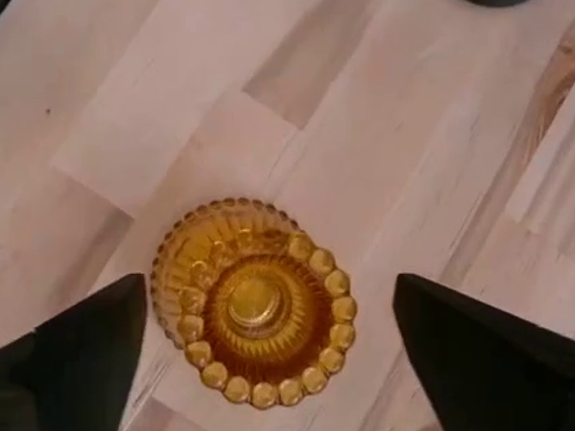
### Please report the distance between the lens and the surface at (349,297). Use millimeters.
103 mm

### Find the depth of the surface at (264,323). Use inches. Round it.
4 in

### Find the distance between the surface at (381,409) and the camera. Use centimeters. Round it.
20 cm

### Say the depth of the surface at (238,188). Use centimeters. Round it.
19 cm

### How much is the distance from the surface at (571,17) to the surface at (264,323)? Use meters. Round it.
0.23 m

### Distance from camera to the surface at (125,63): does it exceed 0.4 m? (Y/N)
N

